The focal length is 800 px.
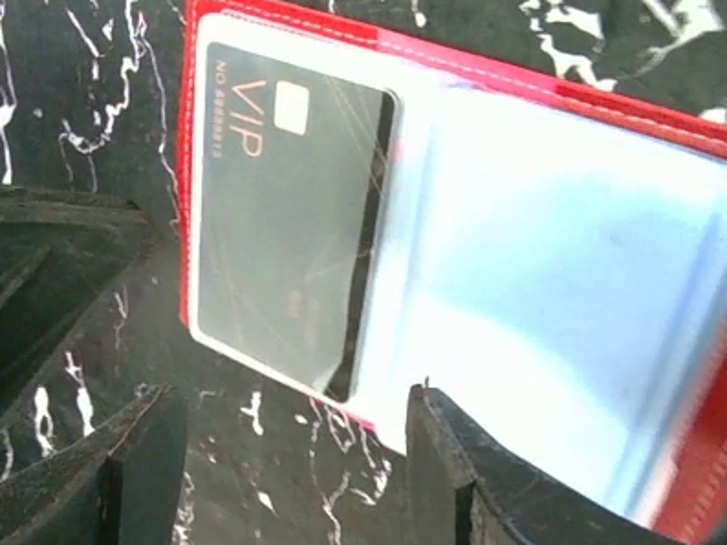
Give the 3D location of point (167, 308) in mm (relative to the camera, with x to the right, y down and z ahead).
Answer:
(-65, 12, 260)

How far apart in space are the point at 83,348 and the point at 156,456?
0.633ft

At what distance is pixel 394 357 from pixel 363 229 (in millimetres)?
33

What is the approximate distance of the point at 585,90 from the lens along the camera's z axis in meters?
0.155

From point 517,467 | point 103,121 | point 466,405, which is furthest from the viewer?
point 103,121

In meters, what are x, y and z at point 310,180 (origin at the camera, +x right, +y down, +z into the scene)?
(-0.013, -0.022, 0.191)

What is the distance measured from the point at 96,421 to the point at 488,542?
10.54 inches

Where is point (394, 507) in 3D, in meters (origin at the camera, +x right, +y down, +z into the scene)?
(0.009, 0.068, 0.227)

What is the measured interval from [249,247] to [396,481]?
78mm

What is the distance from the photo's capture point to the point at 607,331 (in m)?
0.160

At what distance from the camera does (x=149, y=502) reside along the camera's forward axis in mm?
117

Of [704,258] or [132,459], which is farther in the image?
[704,258]

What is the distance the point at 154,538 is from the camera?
121mm

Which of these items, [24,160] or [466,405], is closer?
[466,405]

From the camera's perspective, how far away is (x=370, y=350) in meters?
0.200

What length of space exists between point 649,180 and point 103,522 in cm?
10.9

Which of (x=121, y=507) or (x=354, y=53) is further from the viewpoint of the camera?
(x=354, y=53)

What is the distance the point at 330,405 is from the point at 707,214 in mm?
111

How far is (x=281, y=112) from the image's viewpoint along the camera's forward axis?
19.0 centimetres

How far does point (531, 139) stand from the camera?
0.157 metres

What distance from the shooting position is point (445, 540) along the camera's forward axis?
102 millimetres

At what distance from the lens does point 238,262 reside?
21.5 centimetres

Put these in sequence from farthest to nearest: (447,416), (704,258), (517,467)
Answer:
1. (704,258)
2. (447,416)
3. (517,467)
